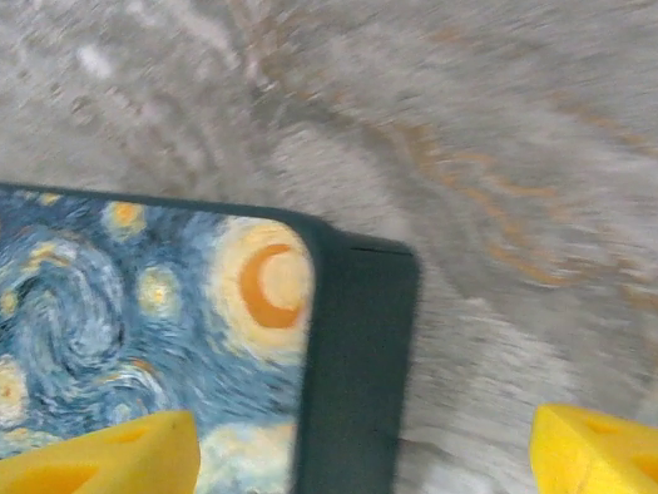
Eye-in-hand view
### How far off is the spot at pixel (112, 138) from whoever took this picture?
26.2 centimetres

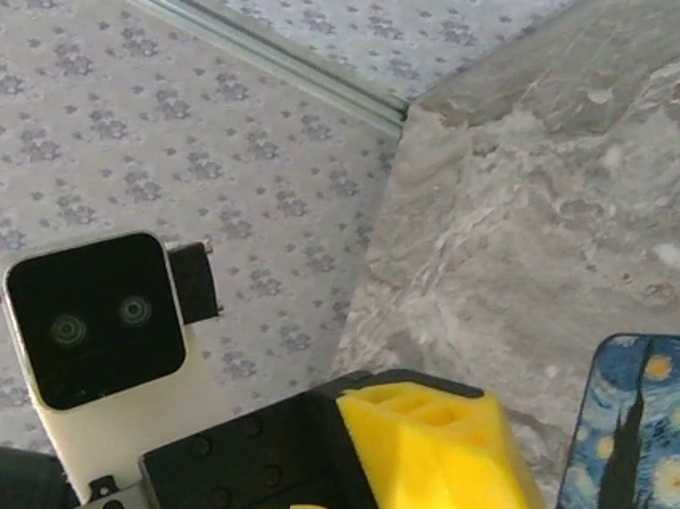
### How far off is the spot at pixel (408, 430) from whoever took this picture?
13.9 centimetres

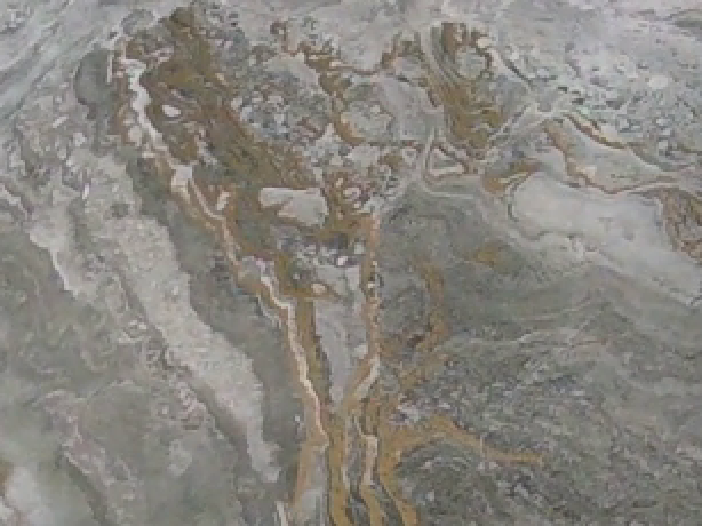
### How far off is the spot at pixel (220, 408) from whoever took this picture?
18.0 centimetres

